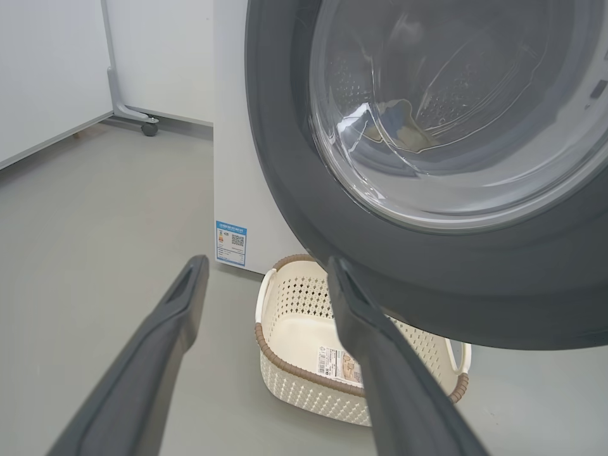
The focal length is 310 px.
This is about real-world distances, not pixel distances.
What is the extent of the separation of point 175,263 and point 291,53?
0.501m

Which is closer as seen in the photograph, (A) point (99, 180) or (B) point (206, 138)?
(A) point (99, 180)

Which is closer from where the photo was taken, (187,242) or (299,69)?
(299,69)

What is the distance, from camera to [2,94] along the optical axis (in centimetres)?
71.5

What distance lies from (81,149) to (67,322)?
29.85 inches

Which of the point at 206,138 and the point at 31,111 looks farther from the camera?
the point at 206,138

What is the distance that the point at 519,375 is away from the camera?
60.5cm

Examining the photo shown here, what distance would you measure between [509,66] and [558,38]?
0.176 ft

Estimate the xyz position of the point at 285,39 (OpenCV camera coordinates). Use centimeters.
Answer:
(-2.2, -23.2, 37.2)

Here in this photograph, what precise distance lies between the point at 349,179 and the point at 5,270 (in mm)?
735

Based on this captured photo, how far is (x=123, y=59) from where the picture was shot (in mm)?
1005

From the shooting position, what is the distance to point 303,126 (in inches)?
16.86

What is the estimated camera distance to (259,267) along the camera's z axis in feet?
2.120

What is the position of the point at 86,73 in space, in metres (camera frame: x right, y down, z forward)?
(-0.728, -0.523, 0.934)

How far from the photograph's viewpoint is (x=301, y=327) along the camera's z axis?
1.960ft

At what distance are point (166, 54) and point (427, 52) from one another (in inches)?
35.62

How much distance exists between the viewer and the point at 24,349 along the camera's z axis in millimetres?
469

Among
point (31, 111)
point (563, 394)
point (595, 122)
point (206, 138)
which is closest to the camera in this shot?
point (595, 122)

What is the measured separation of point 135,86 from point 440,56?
106.6 centimetres

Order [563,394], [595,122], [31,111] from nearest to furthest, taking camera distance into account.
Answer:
1. [595,122]
2. [563,394]
3. [31,111]

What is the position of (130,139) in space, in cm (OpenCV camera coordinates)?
(-67.3, -34.7, 112.3)

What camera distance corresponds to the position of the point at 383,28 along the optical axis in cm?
40.1

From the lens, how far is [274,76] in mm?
393
